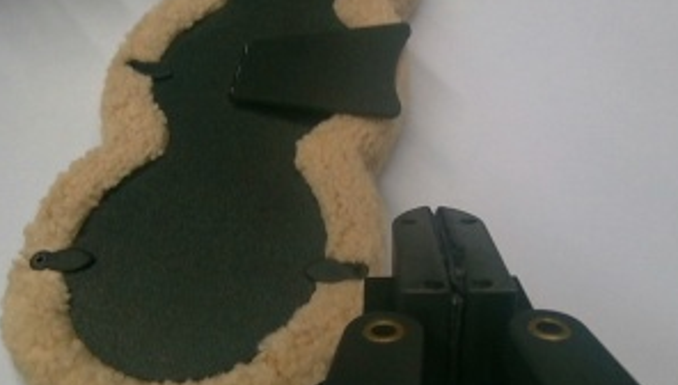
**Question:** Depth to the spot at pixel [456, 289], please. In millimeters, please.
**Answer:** 78

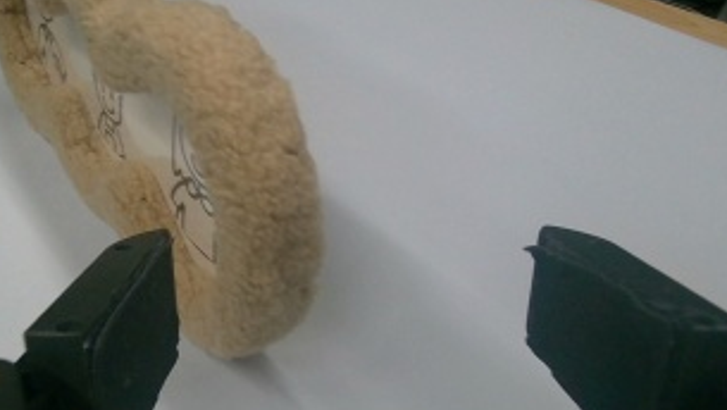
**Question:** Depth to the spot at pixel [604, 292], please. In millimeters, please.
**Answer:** 80

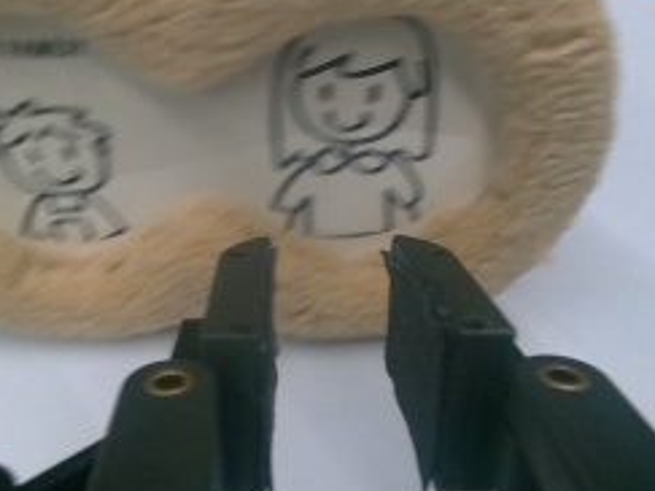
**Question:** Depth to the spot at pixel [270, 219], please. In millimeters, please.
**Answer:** 171

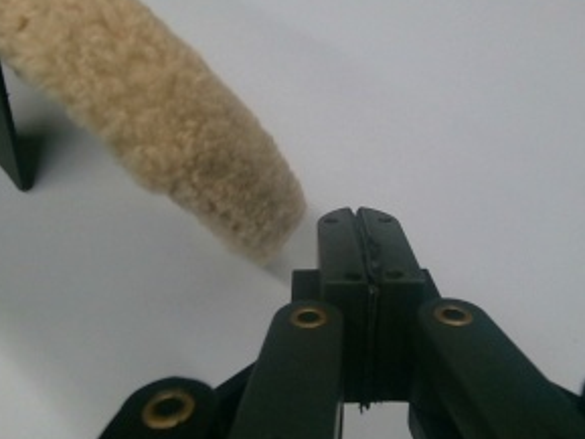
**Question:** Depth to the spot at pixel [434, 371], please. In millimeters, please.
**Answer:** 65

